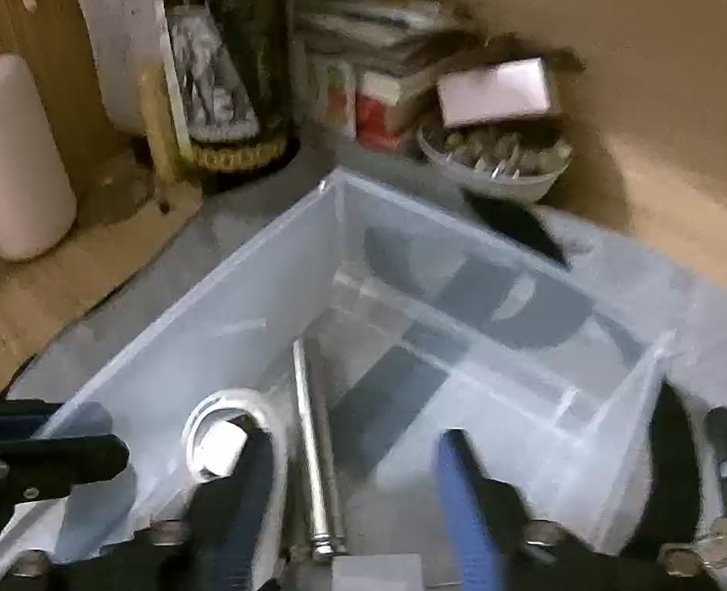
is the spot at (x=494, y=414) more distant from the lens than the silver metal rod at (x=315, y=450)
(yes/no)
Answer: Yes.
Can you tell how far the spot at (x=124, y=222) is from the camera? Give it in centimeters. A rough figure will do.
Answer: Approx. 34 cm.
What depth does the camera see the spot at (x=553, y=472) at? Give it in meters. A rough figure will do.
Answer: Approx. 0.20 m.
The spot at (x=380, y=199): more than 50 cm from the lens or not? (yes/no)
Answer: No.
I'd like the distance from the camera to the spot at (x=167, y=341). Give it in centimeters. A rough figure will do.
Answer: Approx. 16 cm.
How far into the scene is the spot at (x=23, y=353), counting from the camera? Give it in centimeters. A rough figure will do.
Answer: Approx. 25 cm.
